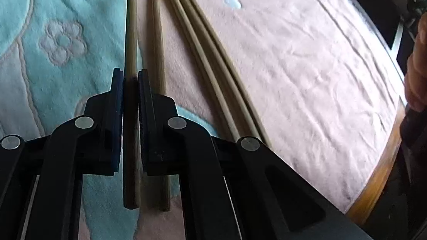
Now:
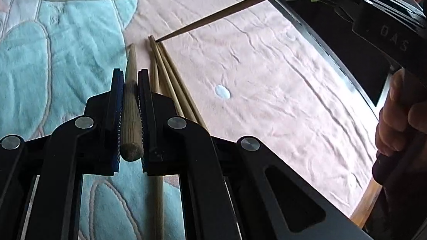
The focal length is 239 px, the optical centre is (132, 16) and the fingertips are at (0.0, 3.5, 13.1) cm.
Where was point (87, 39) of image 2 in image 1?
out of view
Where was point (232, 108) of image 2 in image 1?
[244, 18]
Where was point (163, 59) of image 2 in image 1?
out of view
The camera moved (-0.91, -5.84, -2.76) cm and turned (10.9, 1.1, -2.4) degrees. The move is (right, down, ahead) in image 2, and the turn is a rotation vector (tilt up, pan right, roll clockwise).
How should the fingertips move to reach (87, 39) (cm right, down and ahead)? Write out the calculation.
In image 1: out of view, so can't triangulate
Depth ≈ 29.2 cm
Right of the camera = (x - centre x) · depth / focal length = (87 - 132) · 29.2 / 239 = -5.5 cm
Down from the camera = (y - centre y) · depth / focal length = (39 - 16) · 29.2 / 239 = 2.8 cm
Offset = (right, down, depth) - fingertips = (-5.5, 2.8, 29.2) - (0.0, 3.5, 13.1) = (-5.5, -0.7, 16.1) cm
Between the fingers? no
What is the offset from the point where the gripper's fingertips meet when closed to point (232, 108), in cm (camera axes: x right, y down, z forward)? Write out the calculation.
In image 1: (244, 18)
Lens distortion: too large to triangulate
Depth ≈ 24.7 cm
Right of the camera ≈ 11.7 cm
Down from the camera ≈ 10.8 cm
Offset = (right, down, depth) - fingertips = (11.7, 10.8, 24.7) - (0.0, 3.5, 13.1) = (11.7, 7.3, 11.6) cm
Between the fingers? no
